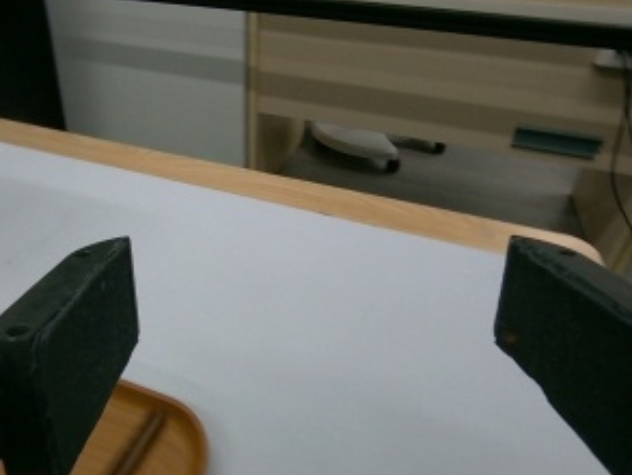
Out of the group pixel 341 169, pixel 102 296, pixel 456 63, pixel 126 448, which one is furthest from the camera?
pixel 341 169

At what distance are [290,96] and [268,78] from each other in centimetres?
8.4

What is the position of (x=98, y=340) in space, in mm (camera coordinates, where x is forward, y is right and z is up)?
(78, -38, -18)

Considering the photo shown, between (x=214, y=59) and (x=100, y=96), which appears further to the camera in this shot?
(x=100, y=96)

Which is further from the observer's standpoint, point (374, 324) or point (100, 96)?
point (100, 96)

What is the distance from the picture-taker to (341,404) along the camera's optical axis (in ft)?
0.82

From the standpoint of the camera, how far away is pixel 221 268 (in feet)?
1.12

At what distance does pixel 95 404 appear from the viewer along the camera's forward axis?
0.08 m

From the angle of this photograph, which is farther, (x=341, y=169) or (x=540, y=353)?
(x=341, y=169)

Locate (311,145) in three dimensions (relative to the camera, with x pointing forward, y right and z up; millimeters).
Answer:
(2082, -23, 407)

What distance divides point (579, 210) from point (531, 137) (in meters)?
0.60

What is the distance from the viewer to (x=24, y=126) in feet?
1.91

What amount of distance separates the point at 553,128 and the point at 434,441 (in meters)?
1.22

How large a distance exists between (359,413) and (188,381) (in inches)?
3.68

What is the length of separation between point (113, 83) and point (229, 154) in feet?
1.55

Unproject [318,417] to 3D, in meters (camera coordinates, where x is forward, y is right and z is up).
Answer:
(0.243, 0.001, -0.093)

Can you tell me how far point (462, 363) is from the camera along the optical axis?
285 mm

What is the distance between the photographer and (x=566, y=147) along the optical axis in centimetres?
127.4

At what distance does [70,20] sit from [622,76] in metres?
1.59

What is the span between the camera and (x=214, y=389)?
0.824 ft

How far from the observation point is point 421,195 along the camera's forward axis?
5.788 ft

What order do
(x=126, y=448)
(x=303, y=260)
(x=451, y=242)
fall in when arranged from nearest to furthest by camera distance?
1. (x=126, y=448)
2. (x=303, y=260)
3. (x=451, y=242)

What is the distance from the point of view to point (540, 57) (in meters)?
1.18
